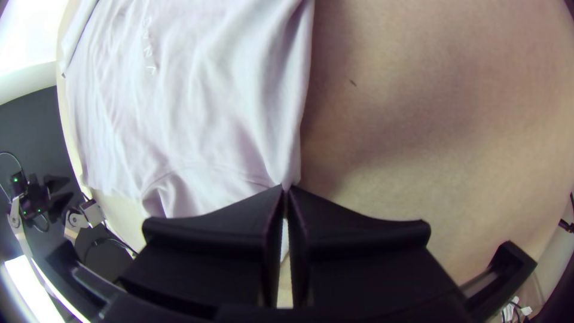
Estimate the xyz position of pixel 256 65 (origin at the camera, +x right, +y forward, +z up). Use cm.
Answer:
(-1.6, 10.3, 3.8)

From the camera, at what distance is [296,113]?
10.6cm

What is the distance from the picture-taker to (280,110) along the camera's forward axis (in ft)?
0.356

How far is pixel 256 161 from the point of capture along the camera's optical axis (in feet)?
0.405

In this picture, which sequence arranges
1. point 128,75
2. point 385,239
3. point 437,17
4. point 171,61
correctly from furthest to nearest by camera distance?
point 128,75, point 171,61, point 437,17, point 385,239

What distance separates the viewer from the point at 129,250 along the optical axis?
1.136ft

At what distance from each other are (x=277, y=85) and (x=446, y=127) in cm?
9.6

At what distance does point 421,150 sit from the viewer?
95mm

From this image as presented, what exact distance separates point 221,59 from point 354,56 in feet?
0.251

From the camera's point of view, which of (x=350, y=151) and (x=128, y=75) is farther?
(x=128, y=75)

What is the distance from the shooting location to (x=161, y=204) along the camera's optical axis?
0.589ft

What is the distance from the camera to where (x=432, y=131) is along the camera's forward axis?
9.0 cm

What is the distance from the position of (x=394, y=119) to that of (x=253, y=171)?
0.088 metres

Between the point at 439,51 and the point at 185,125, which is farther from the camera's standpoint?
the point at 185,125

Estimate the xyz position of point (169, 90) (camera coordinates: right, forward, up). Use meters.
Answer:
(-0.091, 0.140, 0.036)

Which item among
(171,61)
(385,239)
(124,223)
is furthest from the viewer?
(124,223)

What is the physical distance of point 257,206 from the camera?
0.068m

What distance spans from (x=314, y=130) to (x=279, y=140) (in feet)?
0.066

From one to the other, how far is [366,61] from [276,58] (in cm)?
4.6

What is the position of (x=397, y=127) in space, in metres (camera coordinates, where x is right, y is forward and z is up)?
(0.059, 0.097, 0.005)

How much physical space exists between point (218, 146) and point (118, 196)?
0.293 metres

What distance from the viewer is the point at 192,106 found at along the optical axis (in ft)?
0.427

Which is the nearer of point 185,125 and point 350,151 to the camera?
point 350,151
